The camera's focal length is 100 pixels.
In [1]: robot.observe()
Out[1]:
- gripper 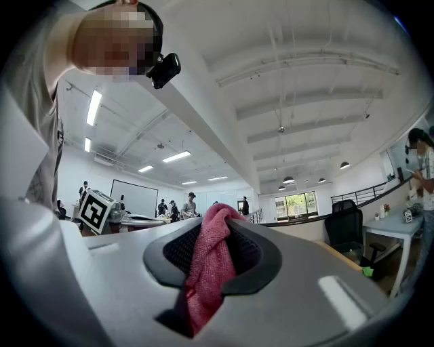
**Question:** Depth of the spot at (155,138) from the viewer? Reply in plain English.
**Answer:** It's 3.21 m away.

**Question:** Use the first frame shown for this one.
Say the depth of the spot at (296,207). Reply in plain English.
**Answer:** 4.79 m, roughly.

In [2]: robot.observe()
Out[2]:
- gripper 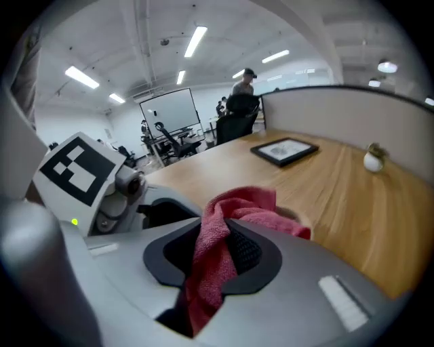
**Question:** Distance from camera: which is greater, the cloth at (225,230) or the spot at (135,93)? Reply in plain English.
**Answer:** The spot at (135,93) is deeper.

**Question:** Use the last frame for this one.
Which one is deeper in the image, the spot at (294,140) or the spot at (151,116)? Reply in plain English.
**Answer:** The spot at (151,116) is deeper.

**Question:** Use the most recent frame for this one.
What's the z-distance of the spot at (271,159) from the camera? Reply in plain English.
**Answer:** 0.28 m, roughly.

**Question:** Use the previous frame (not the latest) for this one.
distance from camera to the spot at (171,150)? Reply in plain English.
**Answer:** About 4.02 m from the camera.

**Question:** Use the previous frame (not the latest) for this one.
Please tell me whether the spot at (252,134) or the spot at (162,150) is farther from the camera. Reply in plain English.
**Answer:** It's the spot at (162,150).

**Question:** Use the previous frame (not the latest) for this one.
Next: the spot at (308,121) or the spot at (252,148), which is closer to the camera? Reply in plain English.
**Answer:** It's the spot at (308,121).

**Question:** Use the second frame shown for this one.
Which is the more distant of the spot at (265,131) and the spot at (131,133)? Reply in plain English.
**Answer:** My answer is the spot at (131,133).

